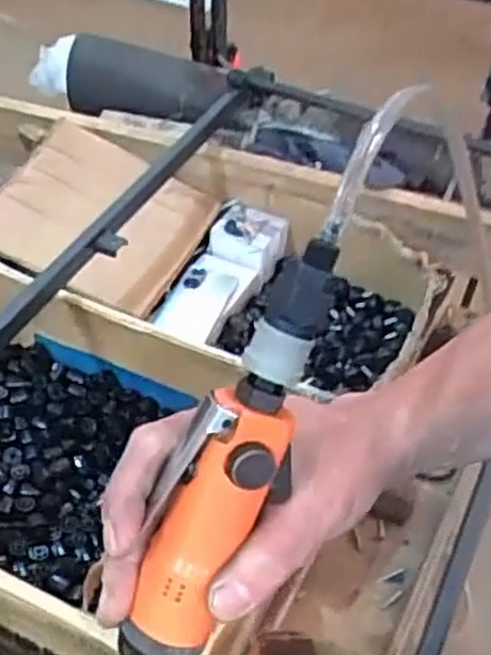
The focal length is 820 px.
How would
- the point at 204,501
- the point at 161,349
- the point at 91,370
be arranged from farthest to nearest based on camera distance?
the point at 91,370
the point at 161,349
the point at 204,501

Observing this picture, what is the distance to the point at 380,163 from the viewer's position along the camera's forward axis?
1114mm

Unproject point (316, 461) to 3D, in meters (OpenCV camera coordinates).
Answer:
(0.032, 0.061, 0.370)

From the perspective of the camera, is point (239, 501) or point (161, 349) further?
point (161, 349)

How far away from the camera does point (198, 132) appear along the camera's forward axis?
3.530 feet

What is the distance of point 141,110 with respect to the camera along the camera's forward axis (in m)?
1.277

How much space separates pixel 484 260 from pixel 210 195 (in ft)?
1.237

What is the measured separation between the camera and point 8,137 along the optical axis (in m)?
1.298

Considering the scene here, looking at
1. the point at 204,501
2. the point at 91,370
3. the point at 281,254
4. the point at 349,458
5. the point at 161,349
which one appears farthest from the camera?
the point at 281,254

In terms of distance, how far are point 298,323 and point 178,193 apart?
824mm

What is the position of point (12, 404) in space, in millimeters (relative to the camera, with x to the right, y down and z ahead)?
(-272, 90, 930)

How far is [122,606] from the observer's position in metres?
0.348

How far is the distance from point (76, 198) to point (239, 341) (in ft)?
0.996

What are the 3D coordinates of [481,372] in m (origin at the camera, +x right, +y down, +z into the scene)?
(0.127, 0.025, 0.455)

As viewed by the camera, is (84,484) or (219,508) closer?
(219,508)

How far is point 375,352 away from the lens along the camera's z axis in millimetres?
1079

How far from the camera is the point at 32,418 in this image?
0.926 metres

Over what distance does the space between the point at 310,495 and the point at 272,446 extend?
0.042 metres

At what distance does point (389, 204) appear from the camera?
1124 millimetres

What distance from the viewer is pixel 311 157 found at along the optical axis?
1.168 m

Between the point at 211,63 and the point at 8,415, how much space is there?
68.4 cm

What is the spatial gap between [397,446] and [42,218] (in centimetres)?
77.4
